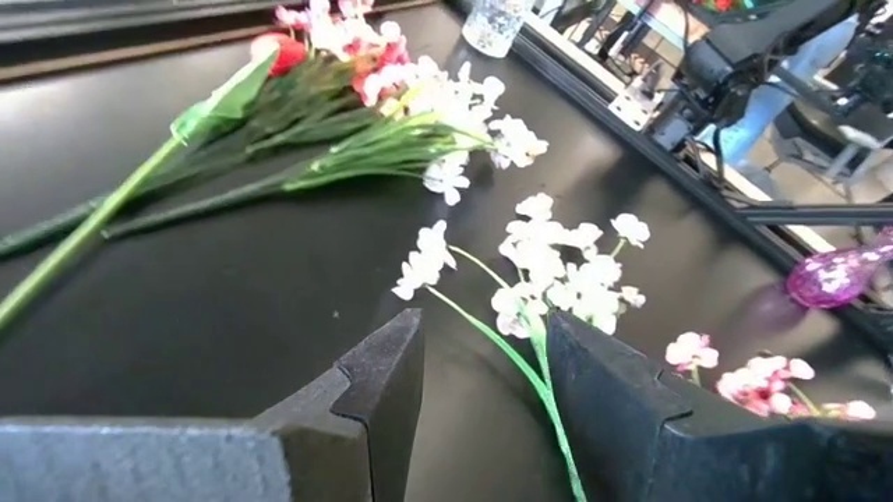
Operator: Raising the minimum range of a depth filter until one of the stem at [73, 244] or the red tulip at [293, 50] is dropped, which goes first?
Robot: the stem
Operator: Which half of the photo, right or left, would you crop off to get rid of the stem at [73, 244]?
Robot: left
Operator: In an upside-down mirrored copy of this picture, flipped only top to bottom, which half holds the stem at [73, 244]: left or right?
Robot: left
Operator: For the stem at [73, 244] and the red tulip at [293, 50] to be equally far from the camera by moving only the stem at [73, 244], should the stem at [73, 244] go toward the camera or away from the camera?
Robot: away from the camera
